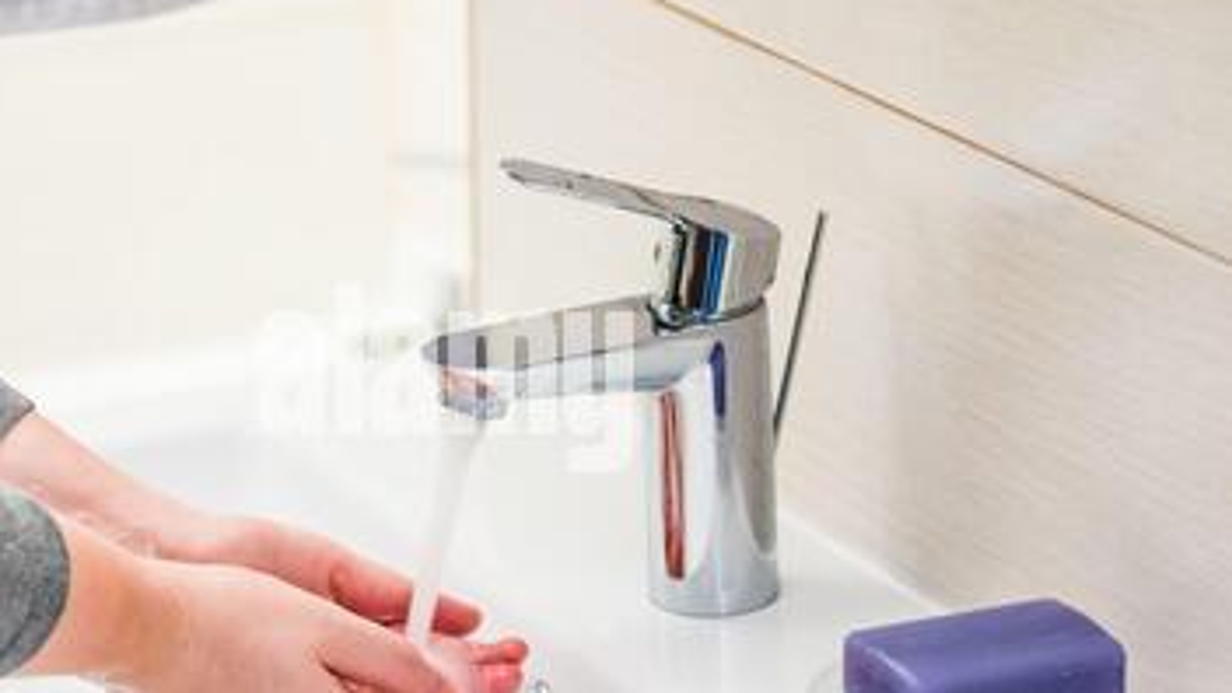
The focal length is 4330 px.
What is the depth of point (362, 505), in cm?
176.4
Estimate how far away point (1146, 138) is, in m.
1.44
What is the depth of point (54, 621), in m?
1.37
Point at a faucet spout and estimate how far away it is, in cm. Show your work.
Position in the image: (670, 386)
Endpoints: (572, 173), (754, 607)
Size in pixels = sqrt((754 - 572)^2 + (607 - 173)^2) = 471 px
Real size ≈ 17.0 cm
Depth = focal length * real size / size in pixels = 4330 * 17.0 / 471 = 156.3 cm
